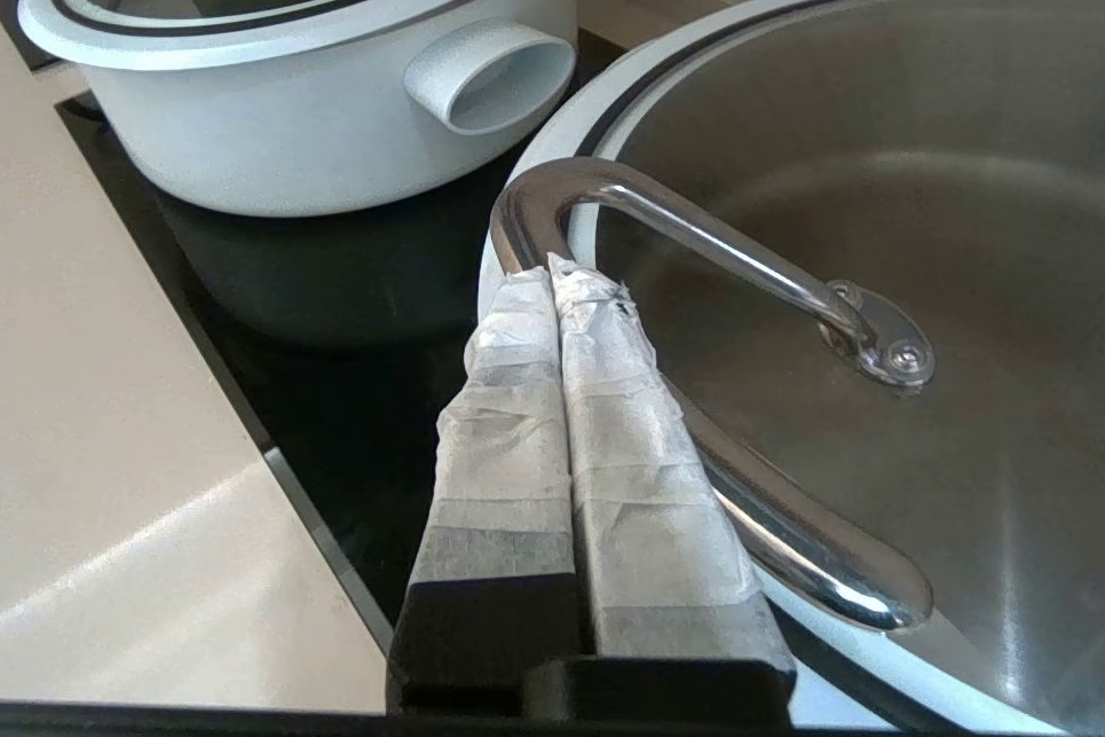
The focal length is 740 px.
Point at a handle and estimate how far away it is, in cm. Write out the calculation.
Location: (489, 73)
Edge pixels: (425, 107), (561, 39)
Size in pixels = sqrt((561 - 425)**2 + (107 - 39)**2) = 152 px
Actual size ~ 7.5 cm
Depth = focal length * actual size / size in pixels = 740 * 7.5 / 152 = 36.5 cm
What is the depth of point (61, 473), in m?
0.33
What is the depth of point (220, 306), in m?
0.39
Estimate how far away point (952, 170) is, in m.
0.30
